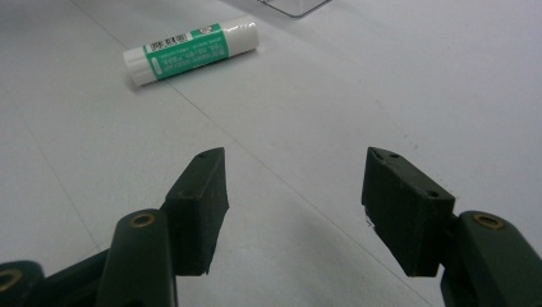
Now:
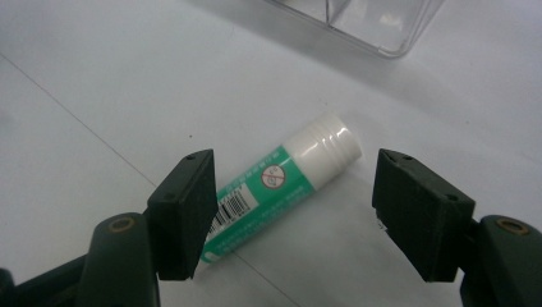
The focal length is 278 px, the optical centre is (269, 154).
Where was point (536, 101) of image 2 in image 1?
[360, 42]
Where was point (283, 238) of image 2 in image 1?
[202, 81]
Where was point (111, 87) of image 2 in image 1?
[126, 12]
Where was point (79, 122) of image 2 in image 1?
[97, 23]
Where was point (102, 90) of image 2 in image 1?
[120, 12]
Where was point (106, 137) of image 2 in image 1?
[111, 31]
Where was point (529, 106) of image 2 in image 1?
[356, 44]
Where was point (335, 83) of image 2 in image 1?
[260, 24]
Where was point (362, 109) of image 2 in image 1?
[270, 35]
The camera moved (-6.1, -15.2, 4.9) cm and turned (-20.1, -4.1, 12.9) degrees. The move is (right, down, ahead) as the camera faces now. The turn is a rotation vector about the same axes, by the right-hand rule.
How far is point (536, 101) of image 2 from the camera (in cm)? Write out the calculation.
Same point in image 1: (360, 42)
Lens distortion: small
Without the rotation = (360, 42) rotated by (20.1, 4.1, -12.9) degrees = (362, -130)
Parallax in y = -130 - 101 = -231 px
Pixels from centre = -130 - 154 = -284 px
Depth = (focal length * move down - pixels from centre * move ahead) / parallax = (278 * (-15.2) - (-284) * 4.9) / (-231) = (-4225.6 - (-1391.6)) / (-231) = -2834 / (-231) = 12.3 cm
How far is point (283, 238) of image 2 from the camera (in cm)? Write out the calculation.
Same point in image 1: (202, 81)
Lens distortion: small
Without the rotation = (202, 81) rotated by (20.1, 4.1, -12.9) degrees = (185, -17)
Parallax in y = -17 - 238 = -255 px
Pixels from centre = -17 - 154 = -171 px
Depth = (focal length * move down - pixels from centre * move ahead) / parallax = (278 * (-15.2) - (-171) * 4.9) / (-255) = (-4225.6 - (-837.9)) / (-255) = -3387.7 / (-255) = 13.3 cm
